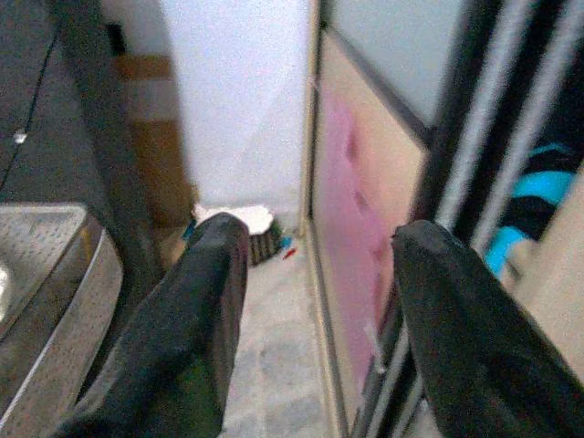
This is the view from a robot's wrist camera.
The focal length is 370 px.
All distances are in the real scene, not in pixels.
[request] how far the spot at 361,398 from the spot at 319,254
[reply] roughly 0.572 m
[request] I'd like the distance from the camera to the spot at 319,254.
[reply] roughly 1.110 m
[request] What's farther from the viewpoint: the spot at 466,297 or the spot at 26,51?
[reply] the spot at 26,51
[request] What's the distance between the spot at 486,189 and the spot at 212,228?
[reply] roughly 0.266 m
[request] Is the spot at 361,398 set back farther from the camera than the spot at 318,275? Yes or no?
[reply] no
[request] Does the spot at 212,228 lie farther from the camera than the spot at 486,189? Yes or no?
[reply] no
